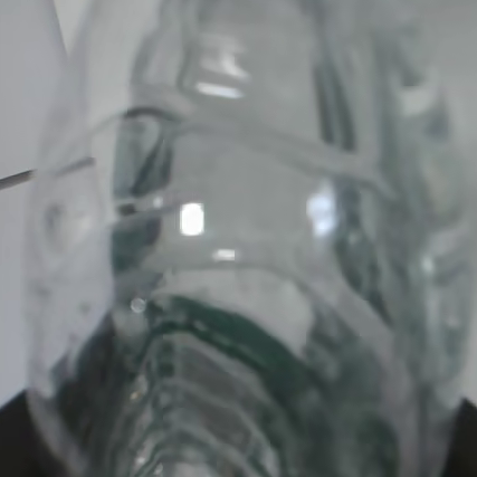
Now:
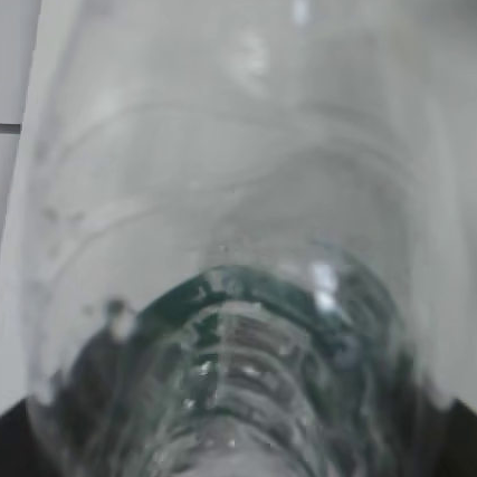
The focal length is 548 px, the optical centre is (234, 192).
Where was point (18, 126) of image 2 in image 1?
[94, 156]
